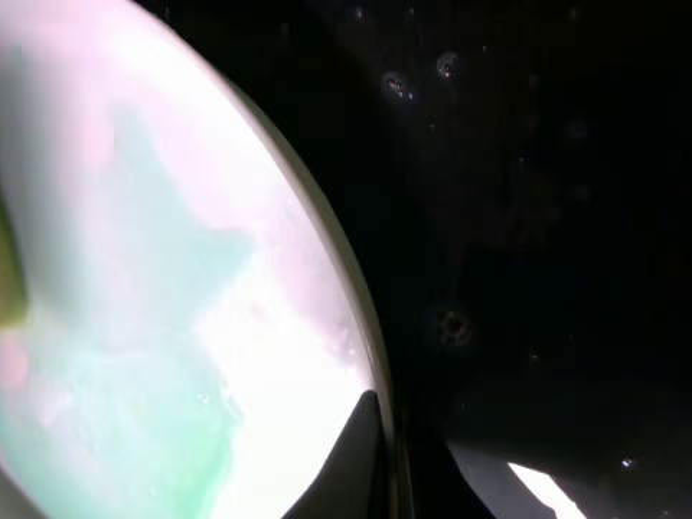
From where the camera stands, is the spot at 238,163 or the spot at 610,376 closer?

The spot at 610,376.

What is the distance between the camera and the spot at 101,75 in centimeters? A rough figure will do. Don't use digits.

Eleven centimetres.

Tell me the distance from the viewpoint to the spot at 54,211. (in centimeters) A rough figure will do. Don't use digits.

Thirteen centimetres.

